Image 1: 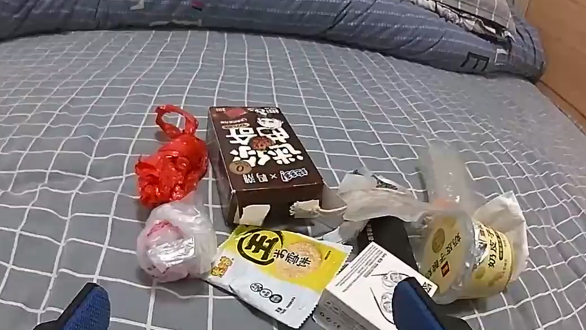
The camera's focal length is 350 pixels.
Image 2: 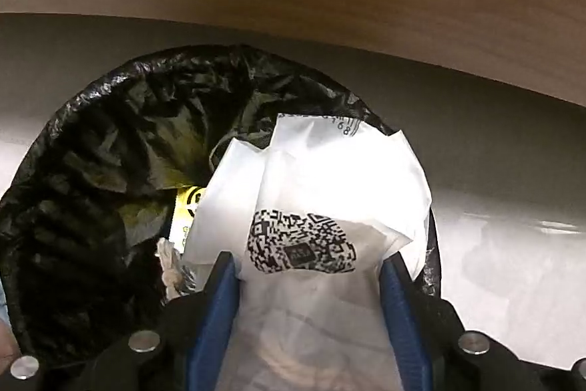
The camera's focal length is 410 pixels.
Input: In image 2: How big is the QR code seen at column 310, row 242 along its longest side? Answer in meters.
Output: 0.026
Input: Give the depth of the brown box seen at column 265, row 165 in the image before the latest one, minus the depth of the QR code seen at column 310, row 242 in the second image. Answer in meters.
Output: 0.237
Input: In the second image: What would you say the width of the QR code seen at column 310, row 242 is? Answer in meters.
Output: 0.014
